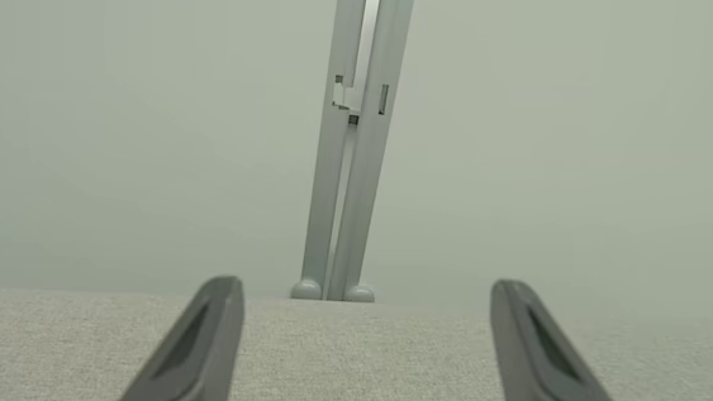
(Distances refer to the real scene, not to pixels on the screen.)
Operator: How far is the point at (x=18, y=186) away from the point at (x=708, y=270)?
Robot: 37.3 inches.
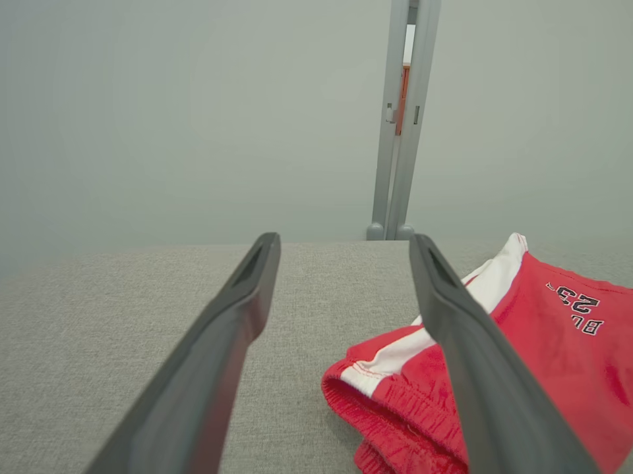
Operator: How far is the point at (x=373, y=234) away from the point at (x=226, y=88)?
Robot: 16.7 inches.
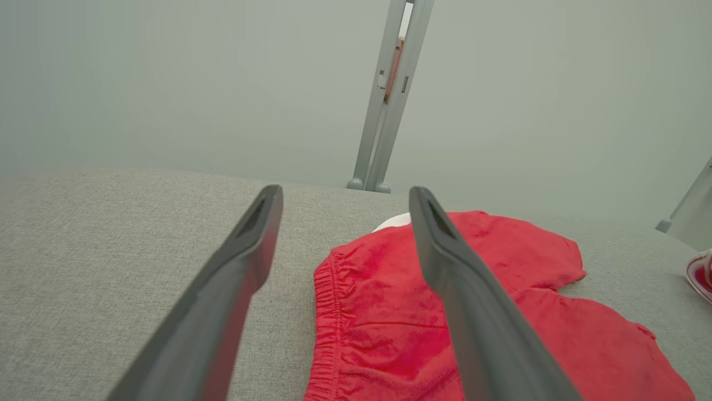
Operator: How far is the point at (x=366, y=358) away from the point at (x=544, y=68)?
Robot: 29.6 inches.
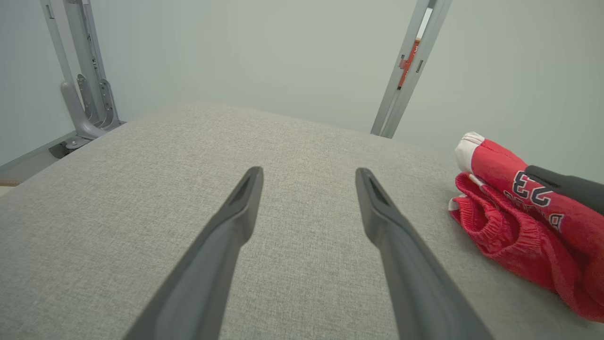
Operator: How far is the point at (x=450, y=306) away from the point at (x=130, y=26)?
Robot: 38.8 inches.
